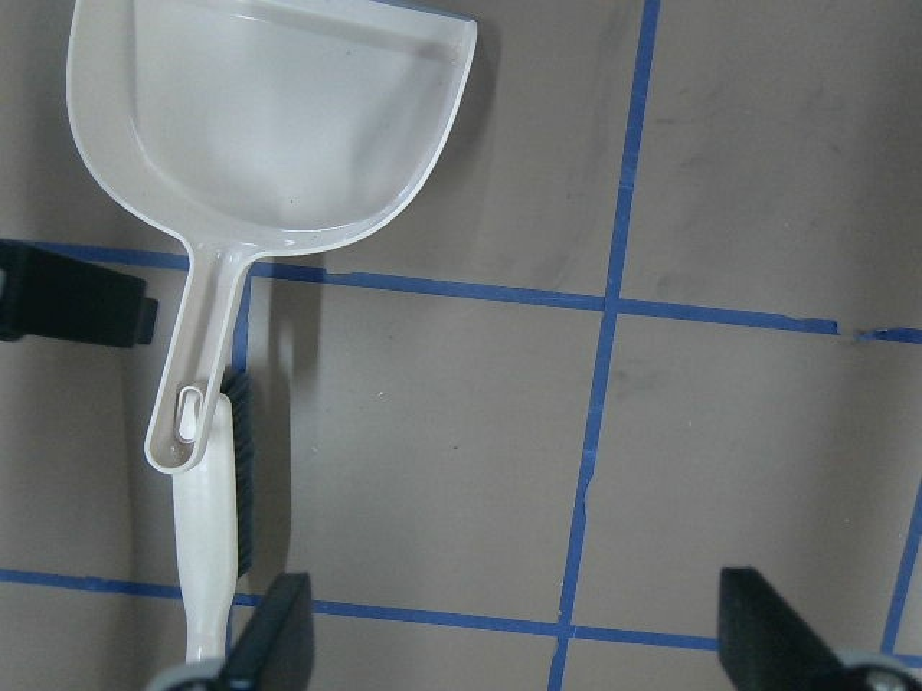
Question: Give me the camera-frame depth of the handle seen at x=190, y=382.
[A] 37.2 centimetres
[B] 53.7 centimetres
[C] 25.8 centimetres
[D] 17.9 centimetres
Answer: [A]

